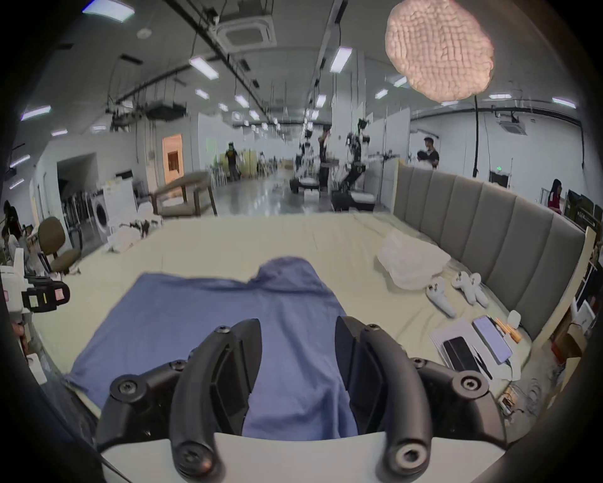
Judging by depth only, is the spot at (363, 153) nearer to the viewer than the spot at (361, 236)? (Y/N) N
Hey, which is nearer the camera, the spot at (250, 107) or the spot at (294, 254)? spot at (294, 254)
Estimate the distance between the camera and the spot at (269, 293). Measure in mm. 462
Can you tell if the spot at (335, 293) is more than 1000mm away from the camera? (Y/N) N
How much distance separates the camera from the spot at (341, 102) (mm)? 4642
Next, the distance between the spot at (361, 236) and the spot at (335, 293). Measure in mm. 418
